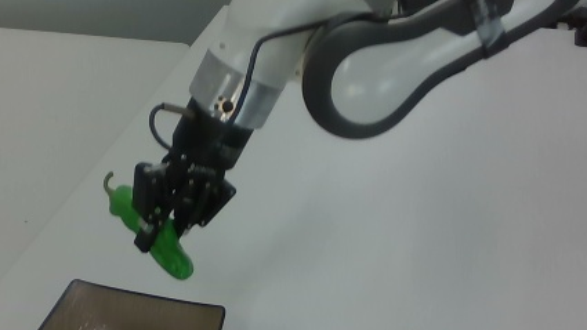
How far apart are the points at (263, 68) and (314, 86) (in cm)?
8.3
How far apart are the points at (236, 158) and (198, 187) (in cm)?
5.7
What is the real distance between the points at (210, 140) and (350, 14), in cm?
18.2
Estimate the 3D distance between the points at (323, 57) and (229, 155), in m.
0.167
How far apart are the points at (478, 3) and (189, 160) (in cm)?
31.6
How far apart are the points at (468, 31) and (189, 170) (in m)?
0.309
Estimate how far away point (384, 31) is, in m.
0.733
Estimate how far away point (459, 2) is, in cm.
72.1
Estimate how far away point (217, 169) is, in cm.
87.5
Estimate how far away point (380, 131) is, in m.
0.767
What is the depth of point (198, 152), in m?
0.863
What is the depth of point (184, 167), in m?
0.884
